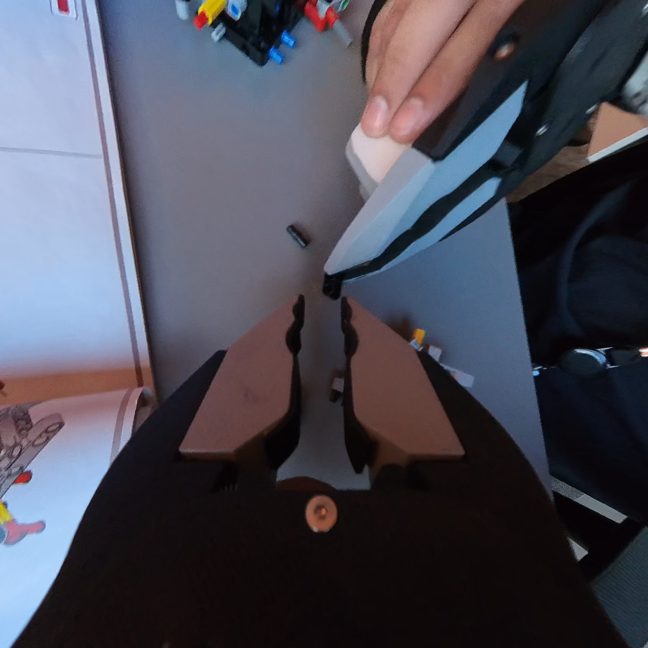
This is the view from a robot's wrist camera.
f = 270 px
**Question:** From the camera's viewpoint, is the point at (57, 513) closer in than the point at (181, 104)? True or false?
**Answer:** true

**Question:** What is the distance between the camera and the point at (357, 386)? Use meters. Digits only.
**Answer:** 0.08

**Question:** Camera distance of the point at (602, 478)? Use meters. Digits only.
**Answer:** 0.27

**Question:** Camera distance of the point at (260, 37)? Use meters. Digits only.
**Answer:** 0.17

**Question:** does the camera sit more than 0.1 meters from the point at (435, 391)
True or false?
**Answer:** false

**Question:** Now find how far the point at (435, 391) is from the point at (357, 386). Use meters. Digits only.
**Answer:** 0.02

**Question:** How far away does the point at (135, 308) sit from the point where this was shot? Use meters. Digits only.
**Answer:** 0.14

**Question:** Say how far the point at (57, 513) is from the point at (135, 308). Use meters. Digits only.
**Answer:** 0.08

